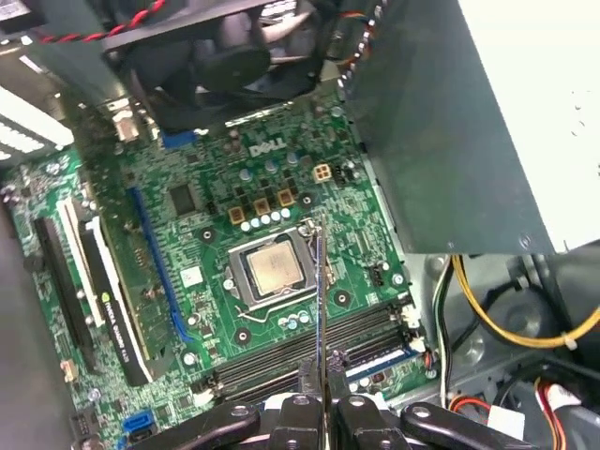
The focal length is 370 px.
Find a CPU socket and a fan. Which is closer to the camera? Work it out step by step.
CPU socket: pixel (272, 267), depth ≈ 25.9 cm
Fan: pixel (202, 66), depth ≈ 16.1 cm
Comparison: 16.1 < 25.9
Answer: fan
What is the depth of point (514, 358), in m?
0.285
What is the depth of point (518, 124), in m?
0.137
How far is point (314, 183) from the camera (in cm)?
27.2
